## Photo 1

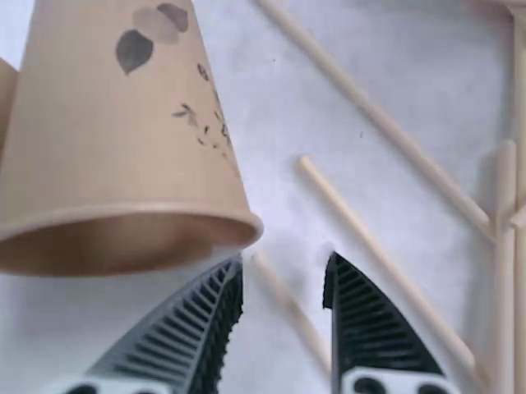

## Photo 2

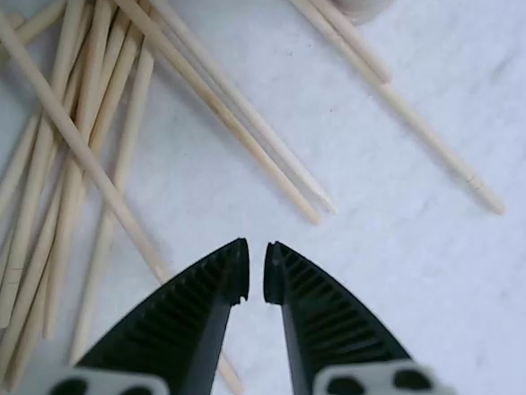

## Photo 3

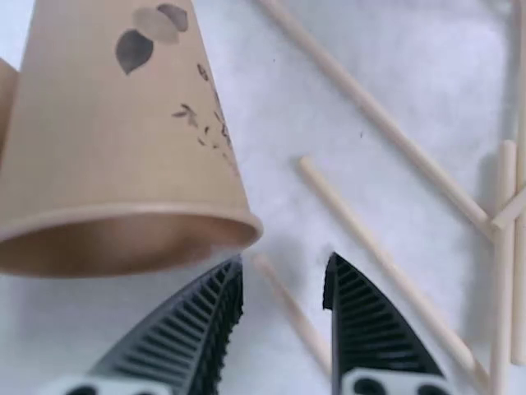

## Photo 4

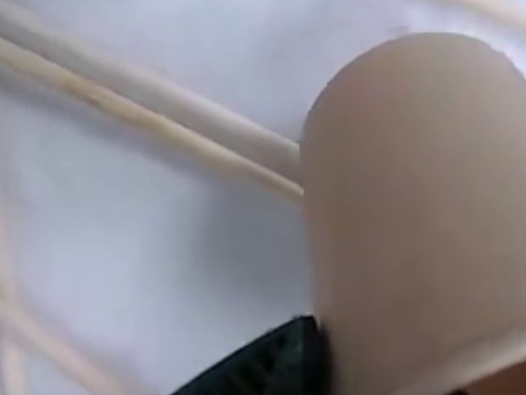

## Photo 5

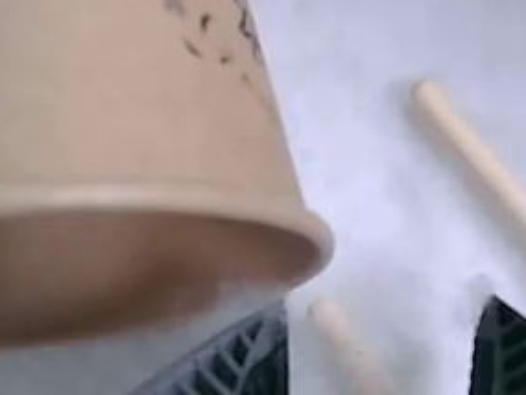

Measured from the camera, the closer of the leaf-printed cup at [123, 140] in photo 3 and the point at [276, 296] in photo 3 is the leaf-printed cup at [123, 140] in photo 3.
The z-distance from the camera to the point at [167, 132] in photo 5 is 8.6 centimeters.
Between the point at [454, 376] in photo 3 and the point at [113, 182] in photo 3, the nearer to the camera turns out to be the point at [113, 182] in photo 3.
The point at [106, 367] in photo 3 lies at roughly 7.7 centimeters from the camera.
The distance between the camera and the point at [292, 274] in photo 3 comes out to 14.2 centimeters.
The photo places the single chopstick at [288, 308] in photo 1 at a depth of 14.0 centimeters.
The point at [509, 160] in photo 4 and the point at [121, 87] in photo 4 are 11.1 centimeters apart.
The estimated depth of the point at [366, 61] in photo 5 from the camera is 15.0 centimeters.
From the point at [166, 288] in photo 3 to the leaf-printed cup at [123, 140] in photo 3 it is 8.0 centimeters.
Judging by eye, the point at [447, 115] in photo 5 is 14.3 centimeters from the camera.
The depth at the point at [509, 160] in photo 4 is 11.9 centimeters.
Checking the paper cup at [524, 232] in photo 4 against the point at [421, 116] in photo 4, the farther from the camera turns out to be the point at [421, 116] in photo 4.
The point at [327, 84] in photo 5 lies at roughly 15.0 centimeters from the camera.
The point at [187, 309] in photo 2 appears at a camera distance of 10.1 centimeters.
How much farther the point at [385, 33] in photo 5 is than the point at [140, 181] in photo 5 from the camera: 6.9 centimeters.
